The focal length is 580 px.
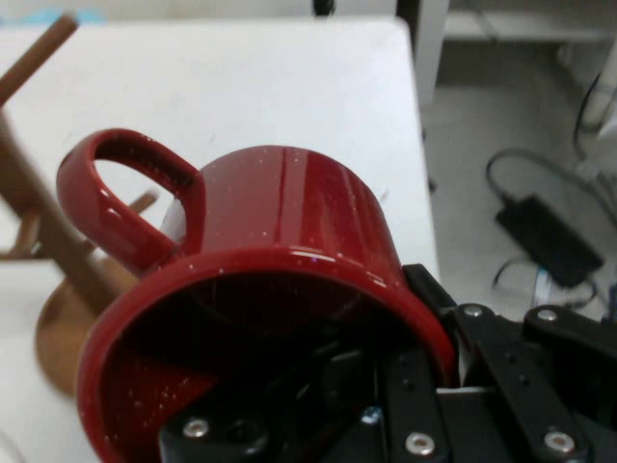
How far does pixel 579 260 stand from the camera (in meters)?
1.15

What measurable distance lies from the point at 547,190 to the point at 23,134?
3.417 ft

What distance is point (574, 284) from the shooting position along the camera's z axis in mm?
1124

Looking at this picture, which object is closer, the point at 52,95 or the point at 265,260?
the point at 265,260

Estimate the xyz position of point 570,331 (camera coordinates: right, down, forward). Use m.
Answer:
(0.061, 0.024, 0.139)

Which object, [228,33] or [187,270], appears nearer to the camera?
[187,270]

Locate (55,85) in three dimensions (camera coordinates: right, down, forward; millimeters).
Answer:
(-294, -169, 682)

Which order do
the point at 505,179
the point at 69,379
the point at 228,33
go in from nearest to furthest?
the point at 69,379, the point at 228,33, the point at 505,179

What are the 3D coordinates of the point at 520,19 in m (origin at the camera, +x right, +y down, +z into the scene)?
(0.446, -0.447, 1.246)

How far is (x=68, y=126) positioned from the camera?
644 mm

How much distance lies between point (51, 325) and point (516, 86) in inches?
50.63

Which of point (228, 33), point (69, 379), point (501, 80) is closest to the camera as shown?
point (69, 379)

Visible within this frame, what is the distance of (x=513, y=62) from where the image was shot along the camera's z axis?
1507 mm

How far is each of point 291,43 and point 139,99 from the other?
194mm

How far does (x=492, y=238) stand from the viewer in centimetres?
121.1

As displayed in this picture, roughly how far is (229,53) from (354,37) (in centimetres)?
15.2

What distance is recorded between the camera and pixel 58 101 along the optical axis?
667 mm

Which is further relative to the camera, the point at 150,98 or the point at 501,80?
the point at 501,80

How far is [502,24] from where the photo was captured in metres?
1.24

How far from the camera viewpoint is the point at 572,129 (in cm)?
136.8

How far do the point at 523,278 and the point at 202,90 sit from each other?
77.3 cm

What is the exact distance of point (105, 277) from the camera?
41.5 cm

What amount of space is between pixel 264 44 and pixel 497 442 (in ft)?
2.19
